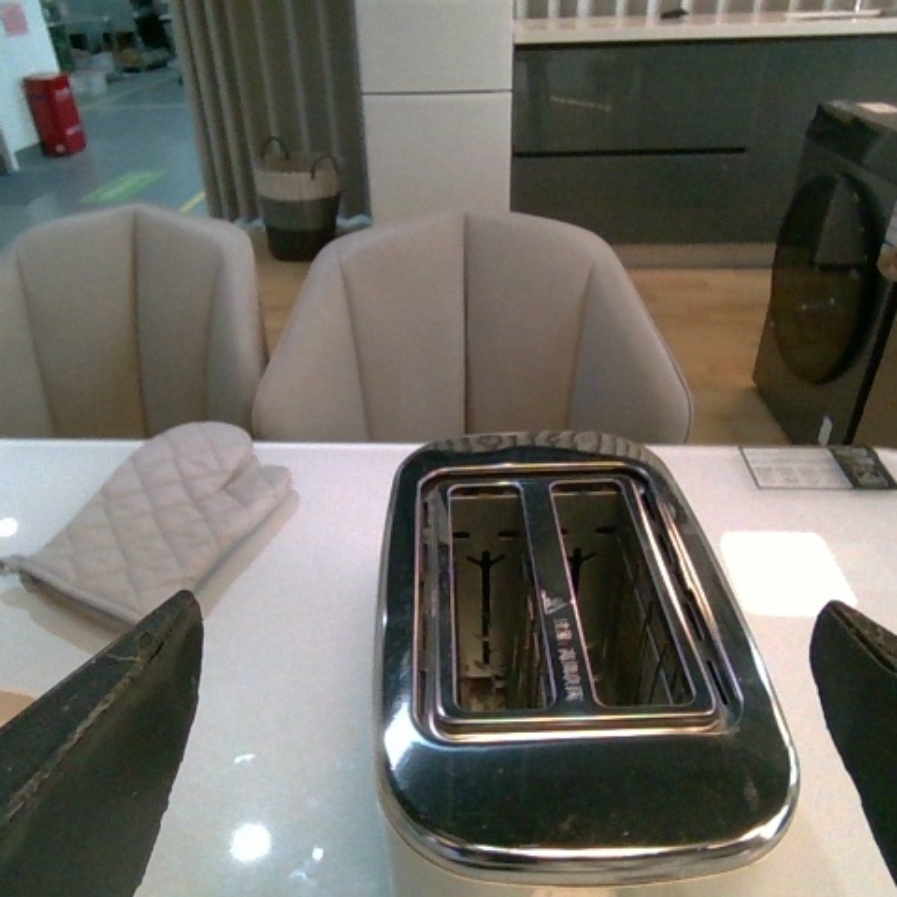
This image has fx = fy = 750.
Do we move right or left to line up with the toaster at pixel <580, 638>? Right
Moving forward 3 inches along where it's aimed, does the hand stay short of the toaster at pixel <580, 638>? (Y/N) Y
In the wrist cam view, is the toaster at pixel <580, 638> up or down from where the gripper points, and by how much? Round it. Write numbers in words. Down by six inches
